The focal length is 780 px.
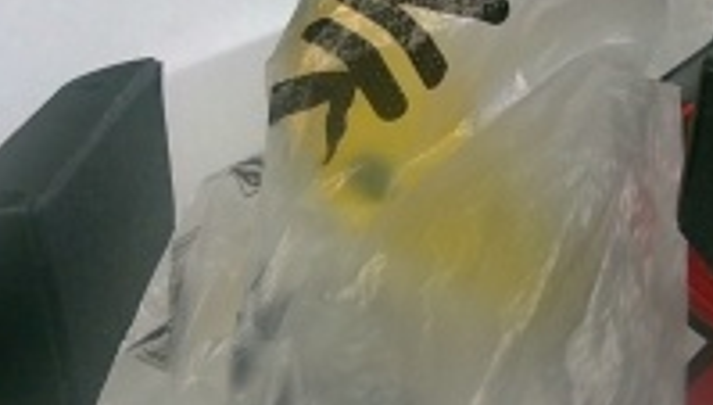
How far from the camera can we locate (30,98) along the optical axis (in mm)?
276

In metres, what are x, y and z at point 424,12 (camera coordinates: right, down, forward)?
(0.012, -0.033, 0.133)

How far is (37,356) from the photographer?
0.079 metres

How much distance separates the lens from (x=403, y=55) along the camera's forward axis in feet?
0.436

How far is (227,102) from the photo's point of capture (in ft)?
0.968

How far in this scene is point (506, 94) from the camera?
0.444ft

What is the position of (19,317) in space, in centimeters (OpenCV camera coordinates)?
(-3.2, 1.1, 7.6)

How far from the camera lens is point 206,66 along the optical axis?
0.307 m

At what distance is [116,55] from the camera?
0.989 feet

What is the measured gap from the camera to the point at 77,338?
0.265 feet

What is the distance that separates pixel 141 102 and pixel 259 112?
7.88 inches
